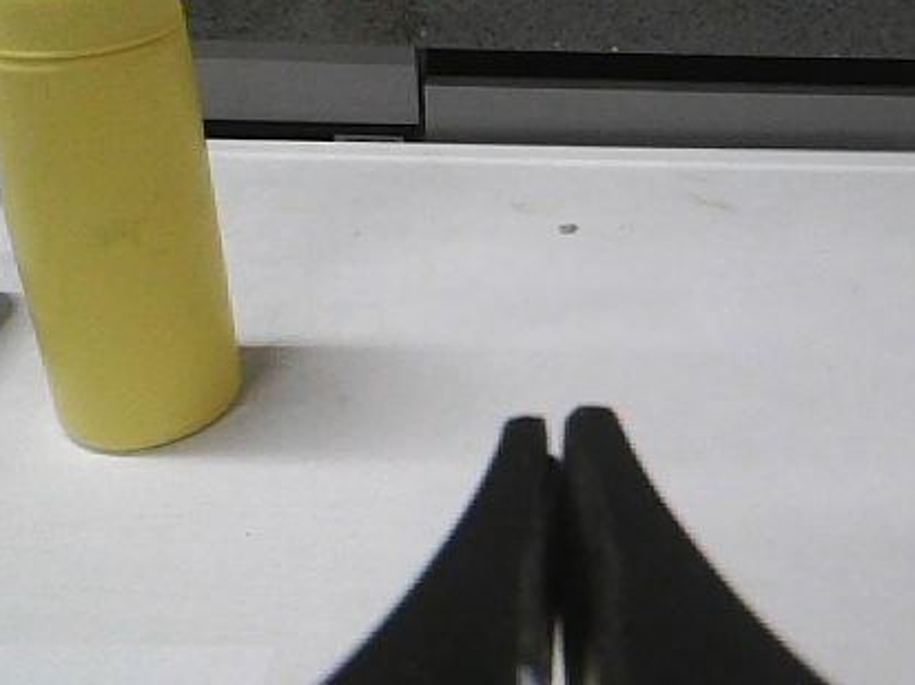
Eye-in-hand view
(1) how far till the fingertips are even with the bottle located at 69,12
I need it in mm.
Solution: about 204 mm
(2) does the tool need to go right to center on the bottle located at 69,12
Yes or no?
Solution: no
